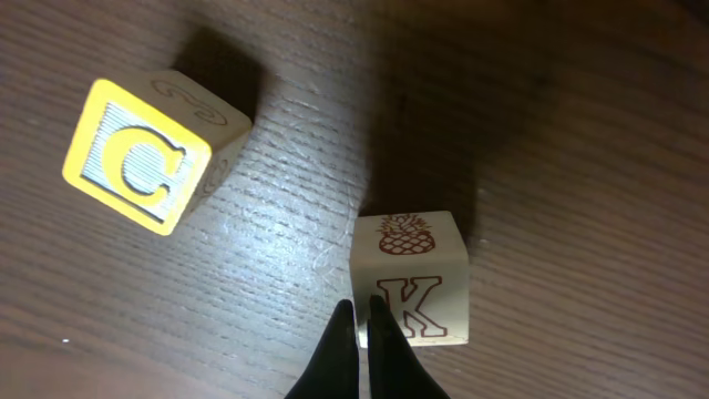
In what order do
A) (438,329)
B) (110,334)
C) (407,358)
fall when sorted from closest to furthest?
(407,358) → (438,329) → (110,334)

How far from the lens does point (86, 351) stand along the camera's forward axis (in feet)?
0.498

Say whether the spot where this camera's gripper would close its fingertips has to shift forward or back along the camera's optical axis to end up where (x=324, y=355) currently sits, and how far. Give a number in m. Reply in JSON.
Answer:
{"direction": "back", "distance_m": 0.028}

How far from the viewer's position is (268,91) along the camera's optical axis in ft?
0.347

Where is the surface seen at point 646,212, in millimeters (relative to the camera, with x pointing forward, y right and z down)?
(111, 93, 5)

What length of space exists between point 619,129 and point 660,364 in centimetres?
9.5

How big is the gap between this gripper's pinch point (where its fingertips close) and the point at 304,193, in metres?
0.045

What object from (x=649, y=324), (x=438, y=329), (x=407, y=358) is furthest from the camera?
(x=649, y=324)

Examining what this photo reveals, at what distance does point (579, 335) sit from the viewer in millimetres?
130

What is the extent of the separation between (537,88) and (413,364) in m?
0.082

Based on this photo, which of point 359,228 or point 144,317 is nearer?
point 359,228

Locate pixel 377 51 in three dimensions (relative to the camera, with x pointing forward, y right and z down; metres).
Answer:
(0.100, 0.007, -0.041)

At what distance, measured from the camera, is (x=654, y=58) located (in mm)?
96

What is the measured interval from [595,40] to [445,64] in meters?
0.039

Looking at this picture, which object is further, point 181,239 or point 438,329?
point 181,239

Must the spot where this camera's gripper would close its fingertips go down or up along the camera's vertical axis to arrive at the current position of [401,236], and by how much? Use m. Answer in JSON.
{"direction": "up", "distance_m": 0.024}

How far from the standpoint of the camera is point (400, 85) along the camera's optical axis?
0.103 metres

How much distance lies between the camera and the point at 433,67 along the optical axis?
10.0 cm

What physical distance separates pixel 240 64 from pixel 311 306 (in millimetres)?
86

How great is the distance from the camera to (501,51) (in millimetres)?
97

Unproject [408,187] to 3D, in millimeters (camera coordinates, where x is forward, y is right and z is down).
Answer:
(114, 18, -3)

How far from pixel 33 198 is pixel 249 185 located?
7.9cm

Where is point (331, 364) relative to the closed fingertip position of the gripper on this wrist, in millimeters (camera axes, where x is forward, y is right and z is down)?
(-31, -3, -5)

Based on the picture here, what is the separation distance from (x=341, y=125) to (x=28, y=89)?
98mm

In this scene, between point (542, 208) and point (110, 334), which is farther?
point (110, 334)

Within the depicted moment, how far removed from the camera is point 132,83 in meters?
0.083

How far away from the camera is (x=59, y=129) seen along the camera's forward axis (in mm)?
115
